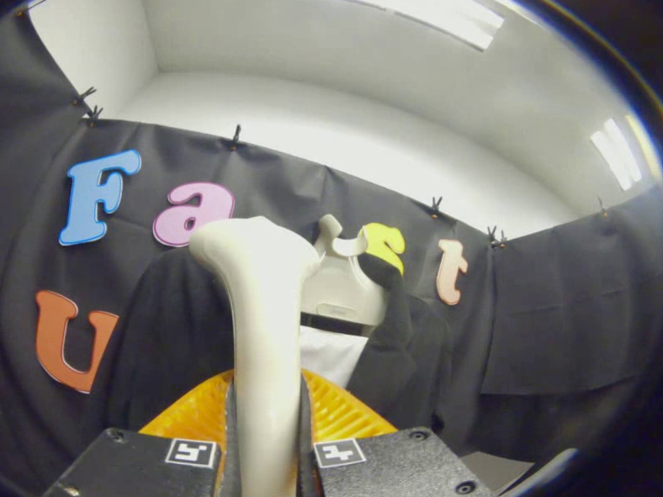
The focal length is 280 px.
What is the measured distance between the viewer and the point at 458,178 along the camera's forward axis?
132.3cm

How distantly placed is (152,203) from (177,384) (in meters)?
0.648

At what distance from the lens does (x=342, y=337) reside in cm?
26.3

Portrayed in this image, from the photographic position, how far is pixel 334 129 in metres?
1.253

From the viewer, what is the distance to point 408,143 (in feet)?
4.380

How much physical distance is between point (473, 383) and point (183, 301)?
1119 mm

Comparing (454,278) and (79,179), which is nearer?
(79,179)

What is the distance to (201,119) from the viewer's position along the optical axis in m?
1.110

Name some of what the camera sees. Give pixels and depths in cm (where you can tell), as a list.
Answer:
- white shirt [328,353]: 24.9 cm
- pale hanger [345,287]

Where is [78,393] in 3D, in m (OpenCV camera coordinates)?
(-0.608, 0.420, 0.367)

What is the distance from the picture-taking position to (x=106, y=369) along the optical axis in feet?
0.550

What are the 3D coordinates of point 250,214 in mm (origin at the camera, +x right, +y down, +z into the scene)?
(-221, -112, 736)

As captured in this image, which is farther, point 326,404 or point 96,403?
point 96,403

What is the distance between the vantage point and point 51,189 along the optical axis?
466mm

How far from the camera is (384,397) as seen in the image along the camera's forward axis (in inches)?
9.46

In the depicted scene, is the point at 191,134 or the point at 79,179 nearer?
the point at 79,179

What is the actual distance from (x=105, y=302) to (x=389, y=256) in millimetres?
816

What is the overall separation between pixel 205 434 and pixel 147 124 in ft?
3.340
